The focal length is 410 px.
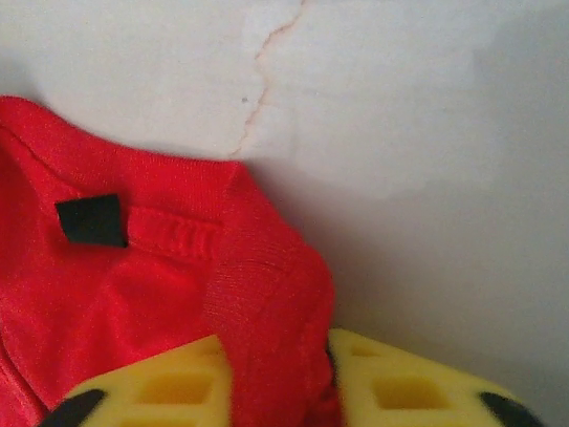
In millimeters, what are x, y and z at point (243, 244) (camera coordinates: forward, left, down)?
(80, 8, 6)

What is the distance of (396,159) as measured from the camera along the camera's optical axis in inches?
2.97

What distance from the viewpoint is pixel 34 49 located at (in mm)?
124

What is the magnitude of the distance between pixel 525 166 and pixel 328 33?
0.136 feet

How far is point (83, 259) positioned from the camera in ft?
0.383

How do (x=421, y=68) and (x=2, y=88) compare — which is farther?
(x=2, y=88)

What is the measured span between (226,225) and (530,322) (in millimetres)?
60

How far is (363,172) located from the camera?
79 millimetres

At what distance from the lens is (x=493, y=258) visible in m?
0.071

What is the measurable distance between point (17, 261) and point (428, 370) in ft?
0.410

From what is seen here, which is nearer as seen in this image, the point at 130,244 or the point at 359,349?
the point at 359,349

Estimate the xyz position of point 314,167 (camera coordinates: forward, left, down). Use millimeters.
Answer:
(84, -6, -9)

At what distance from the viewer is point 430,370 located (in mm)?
72

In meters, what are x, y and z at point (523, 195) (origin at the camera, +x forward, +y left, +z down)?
(0.066, -0.039, -0.003)

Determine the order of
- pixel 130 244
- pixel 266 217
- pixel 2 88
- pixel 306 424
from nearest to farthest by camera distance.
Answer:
1. pixel 306 424
2. pixel 266 217
3. pixel 130 244
4. pixel 2 88

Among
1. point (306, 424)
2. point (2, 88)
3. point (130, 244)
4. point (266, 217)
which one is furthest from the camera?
point (2, 88)

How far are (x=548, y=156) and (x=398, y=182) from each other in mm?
24

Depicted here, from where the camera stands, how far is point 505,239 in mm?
69

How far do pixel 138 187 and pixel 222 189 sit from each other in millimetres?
26

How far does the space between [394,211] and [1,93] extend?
0.139 metres

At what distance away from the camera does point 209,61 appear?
0.091 m

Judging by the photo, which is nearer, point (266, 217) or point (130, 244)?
point (266, 217)

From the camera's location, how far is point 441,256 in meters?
0.076
